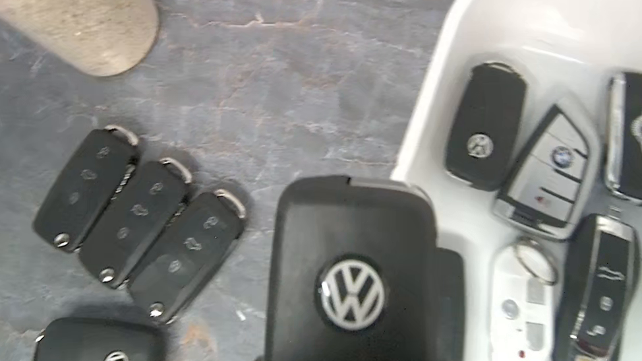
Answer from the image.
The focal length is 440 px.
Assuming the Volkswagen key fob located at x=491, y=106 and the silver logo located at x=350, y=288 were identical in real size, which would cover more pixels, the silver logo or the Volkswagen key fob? the silver logo
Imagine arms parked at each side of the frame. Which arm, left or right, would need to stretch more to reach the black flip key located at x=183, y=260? right
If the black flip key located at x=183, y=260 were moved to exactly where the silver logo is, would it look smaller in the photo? no
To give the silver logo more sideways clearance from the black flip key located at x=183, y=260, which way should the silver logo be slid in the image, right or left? right
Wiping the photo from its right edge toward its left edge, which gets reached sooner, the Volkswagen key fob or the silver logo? the Volkswagen key fob
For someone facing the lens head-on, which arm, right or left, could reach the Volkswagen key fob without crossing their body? left
